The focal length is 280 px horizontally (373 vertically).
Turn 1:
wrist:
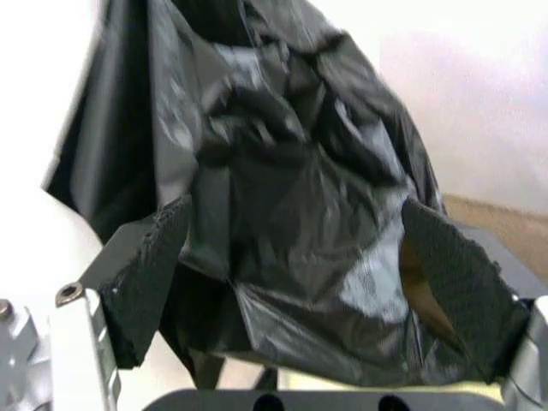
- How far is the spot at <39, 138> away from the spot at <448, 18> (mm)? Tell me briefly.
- Straight line: 662 millimeters.
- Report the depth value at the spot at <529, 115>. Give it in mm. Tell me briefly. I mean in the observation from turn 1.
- 531 millimeters, roughly.
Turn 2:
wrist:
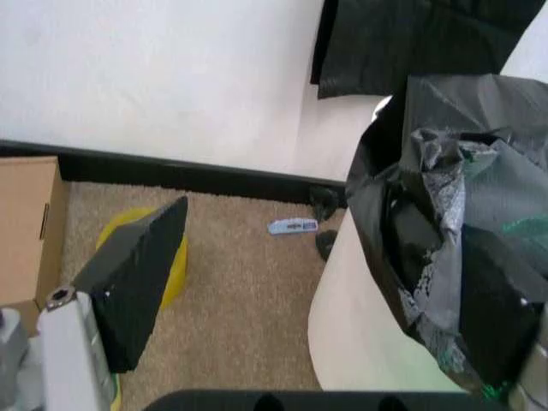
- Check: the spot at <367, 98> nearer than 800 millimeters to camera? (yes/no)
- yes
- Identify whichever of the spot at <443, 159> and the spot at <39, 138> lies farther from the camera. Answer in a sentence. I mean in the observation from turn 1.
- The spot at <443, 159> is more distant.
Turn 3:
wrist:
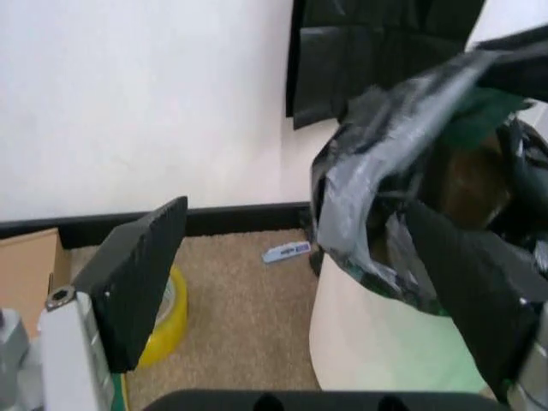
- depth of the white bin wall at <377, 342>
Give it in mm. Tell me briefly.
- Roughly 291 millimeters from the viewpoint.
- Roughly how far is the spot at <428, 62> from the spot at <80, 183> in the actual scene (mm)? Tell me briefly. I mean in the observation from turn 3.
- Just about 601 millimeters.
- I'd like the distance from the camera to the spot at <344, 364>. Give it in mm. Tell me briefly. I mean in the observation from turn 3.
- About 346 millimeters.
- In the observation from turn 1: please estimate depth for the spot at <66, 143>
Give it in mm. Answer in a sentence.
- The depth is 227 millimeters.
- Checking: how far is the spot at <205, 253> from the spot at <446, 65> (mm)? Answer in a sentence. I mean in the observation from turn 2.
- It's about 451 millimeters.
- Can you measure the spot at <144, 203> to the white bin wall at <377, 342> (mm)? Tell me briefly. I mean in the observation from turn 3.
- Looks like 416 millimeters.
